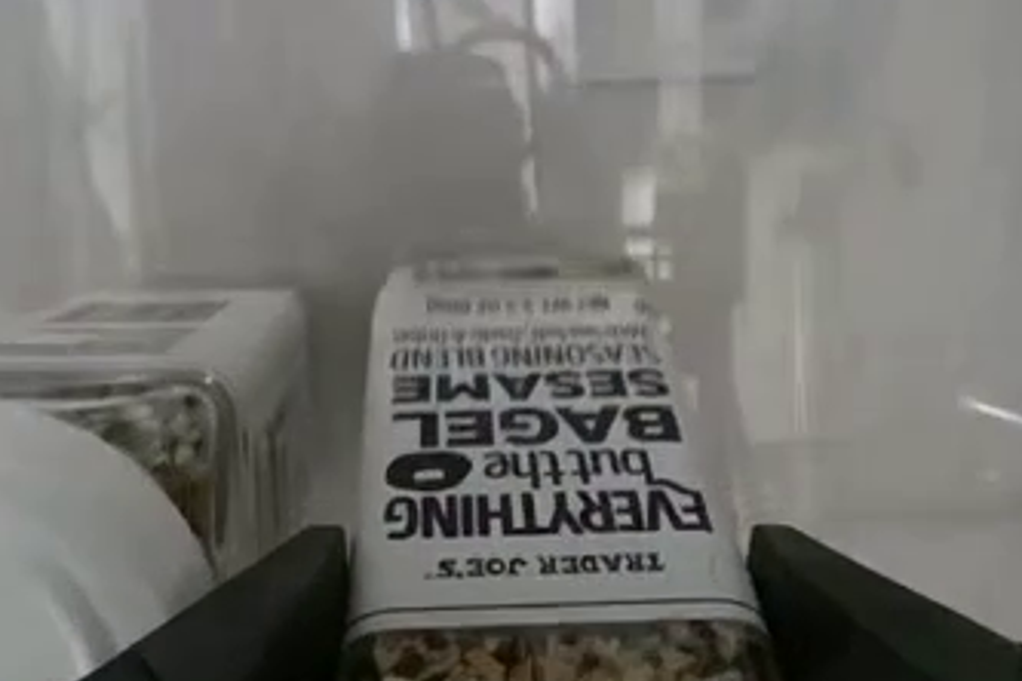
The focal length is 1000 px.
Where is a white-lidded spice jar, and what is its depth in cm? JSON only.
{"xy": [560, 657], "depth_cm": 8.3}
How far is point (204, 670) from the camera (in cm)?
7.2
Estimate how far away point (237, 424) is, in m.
0.117
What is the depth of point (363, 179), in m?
0.184
